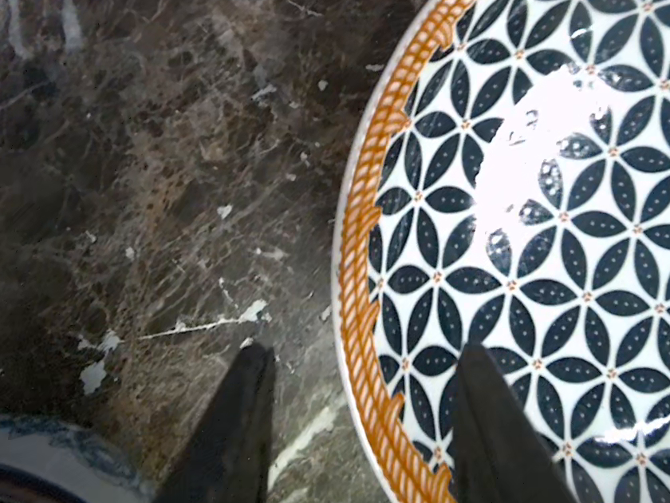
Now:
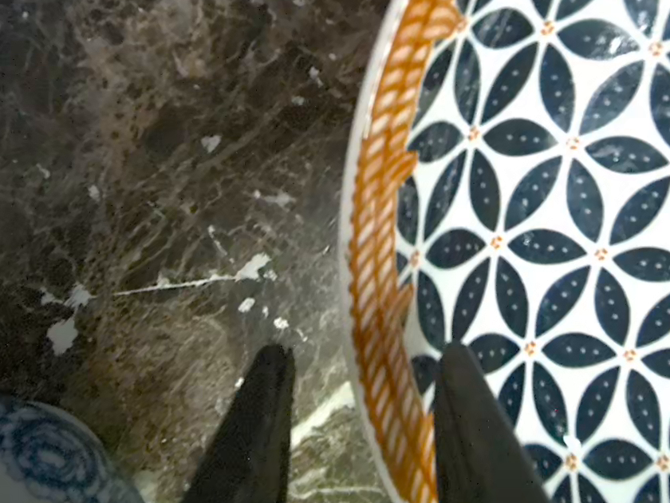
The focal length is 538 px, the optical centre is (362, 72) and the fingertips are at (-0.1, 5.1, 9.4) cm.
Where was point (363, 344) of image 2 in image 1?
[348, 340]
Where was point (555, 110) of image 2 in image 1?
[473, 180]
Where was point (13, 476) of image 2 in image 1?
[83, 463]
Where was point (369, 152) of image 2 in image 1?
[352, 204]
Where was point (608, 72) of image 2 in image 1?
[507, 153]
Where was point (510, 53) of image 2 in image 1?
[440, 141]
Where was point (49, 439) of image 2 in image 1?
[100, 444]
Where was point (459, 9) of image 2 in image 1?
[406, 113]
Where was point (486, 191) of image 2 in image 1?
[428, 238]
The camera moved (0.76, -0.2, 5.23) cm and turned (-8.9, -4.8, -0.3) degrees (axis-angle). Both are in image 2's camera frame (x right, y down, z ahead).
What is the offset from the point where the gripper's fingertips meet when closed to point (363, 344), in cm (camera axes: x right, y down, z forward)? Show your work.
Match in image 1: (348, 340)
Lens distortion: small
Corrected for the turn = (348, 340) rotated by (8.9, 4.8, 0.3) degrees = (392, 243)
Shift in y = 243 - 344 = -101 px
Pixels from centre = 243 - 72 = 171 px
Depth = (focal length * move down - pixels from centre * move ahead) / shift = (538 * (-0.2) - 171 * 5.23) / (-101) = (-107.6 - 894.33) / (-101) = -1001.93 / (-101) = 9.9 cm
Right of the camera: about 0.0 cm
Down from the camera: about 4.7 cm
From the fingertips = (right, down, depth) - fingertips = (0.0, 4.7, 9.9) - (-0.1, 5.1, 9.4) = (0.1, -0.4, 0.5) cm
Between the fingers? maybe
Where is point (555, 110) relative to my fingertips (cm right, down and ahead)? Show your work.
Match in image 1: (473, 180)
Lens distortion: small
Corrected for the turn = (473, 180) rotated by (8.9, 4.8, 0.3) degrees = (518, 97)
Shift in x = 518 - 555 = -37 px
Pixels from centre = 518 - 362 = 156 px
Depth = (focal length * move right - pixels from centre * move ahead) / shift = (538 * 0.76 - 156 * 5.23) / (-37) = (408.88 - 815.88) / (-37) = -407 / (-37) = 11.0 cm
Right of the camera = (x - centre x) * depth / focal length = (555 - 362) * 11.0 / 538 = 3.9 cm
Down from the camera = (y - centre y) * depth / focal length = (110 - 72) * 11.0 / 538 = 0.8 cm
From the fingertips = (right, down, depth) - fingertips = (3.9, 0.8, 11.0) - (-0.1, 5.1, 9.4) = (4.0, -4.3, 1.6) cm
Between the fingers? no
